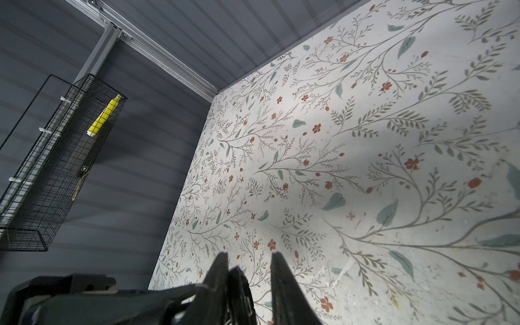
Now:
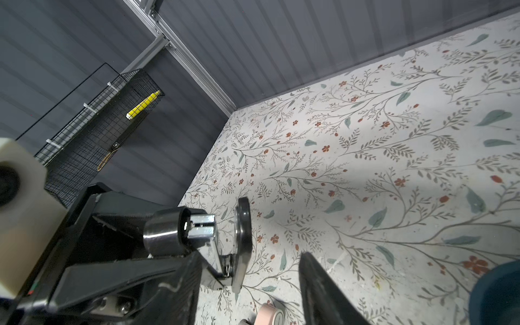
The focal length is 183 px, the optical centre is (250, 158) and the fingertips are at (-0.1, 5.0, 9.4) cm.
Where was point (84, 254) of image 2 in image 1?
out of view
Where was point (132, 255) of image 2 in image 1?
out of view
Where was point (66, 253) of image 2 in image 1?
out of view
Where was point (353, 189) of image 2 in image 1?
[353, 178]
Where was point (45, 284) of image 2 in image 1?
out of view
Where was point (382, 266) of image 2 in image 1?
[398, 278]
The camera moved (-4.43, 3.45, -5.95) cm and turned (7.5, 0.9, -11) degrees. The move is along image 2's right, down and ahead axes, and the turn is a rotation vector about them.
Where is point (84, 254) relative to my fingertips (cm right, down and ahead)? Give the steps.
Same point in image 1: out of view, so can't triangulate
Depth by eye: about 12.3 cm
Right of the camera: about -11.2 cm
Down from the camera: about 6.1 cm
From the fingertips = (right, down, depth) - fingertips = (-11.2, 6.1, 12.3) - (-0.1, 5.0, 9.4) = (-11.1, 1.1, 2.9) cm
Would closing now pinch that exact spot? no
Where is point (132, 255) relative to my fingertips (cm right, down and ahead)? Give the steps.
Same point in image 1: out of view, so can't triangulate
Depth by eye: about 15.6 cm
Right of the camera: about -10.1 cm
Down from the camera: about 7.8 cm
From the fingertips = (right, down, depth) - fingertips = (-10.1, 7.8, 15.6) - (-0.1, 5.0, 9.4) = (-10.0, 2.8, 6.2) cm
Would closing now pinch that exact spot? no
